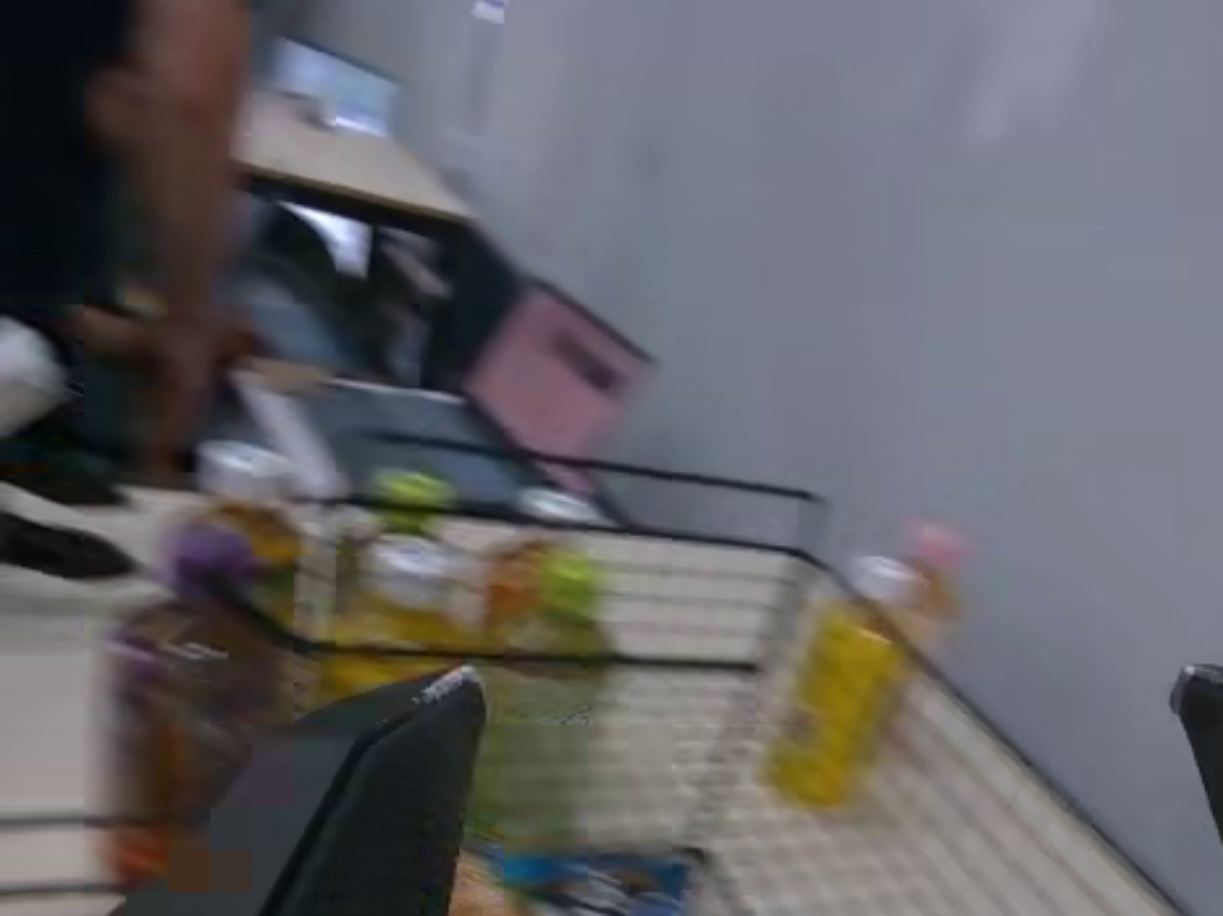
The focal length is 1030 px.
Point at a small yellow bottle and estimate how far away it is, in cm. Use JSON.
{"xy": [851, 675], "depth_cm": 59.3}
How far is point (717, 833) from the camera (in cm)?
55.5
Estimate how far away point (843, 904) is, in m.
0.539
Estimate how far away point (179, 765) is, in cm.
39.2
